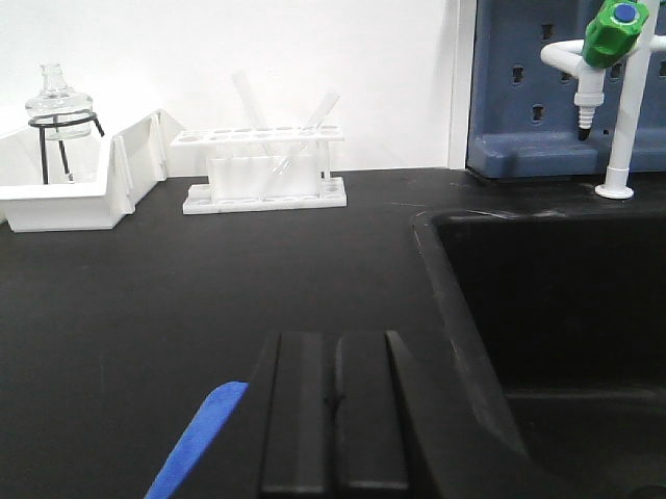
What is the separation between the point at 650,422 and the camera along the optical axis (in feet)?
2.21

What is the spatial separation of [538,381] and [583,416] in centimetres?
6.8

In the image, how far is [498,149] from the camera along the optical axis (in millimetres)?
737

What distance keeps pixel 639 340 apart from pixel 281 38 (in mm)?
650

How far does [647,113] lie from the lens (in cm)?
75.4

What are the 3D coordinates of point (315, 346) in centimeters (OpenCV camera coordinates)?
(-0.4, 2.3, 10.3)

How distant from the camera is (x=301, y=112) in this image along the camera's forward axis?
31.51 inches

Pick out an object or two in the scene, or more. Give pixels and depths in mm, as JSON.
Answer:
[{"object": "white test-tube rack", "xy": [261, 167], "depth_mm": 692}, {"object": "green-capped tap", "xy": [610, 35], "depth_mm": 421}]

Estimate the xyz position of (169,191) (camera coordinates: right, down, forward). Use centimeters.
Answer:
(-24.7, -5.7, 77.4)

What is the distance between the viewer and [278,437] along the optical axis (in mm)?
79

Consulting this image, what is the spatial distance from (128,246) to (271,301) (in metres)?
0.23

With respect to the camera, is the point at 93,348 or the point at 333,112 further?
the point at 333,112

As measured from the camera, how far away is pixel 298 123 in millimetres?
806

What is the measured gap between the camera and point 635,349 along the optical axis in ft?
2.30

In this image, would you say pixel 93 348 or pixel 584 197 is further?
pixel 584 197

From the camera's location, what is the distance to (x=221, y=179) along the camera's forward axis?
69.6cm

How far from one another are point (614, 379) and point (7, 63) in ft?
3.23
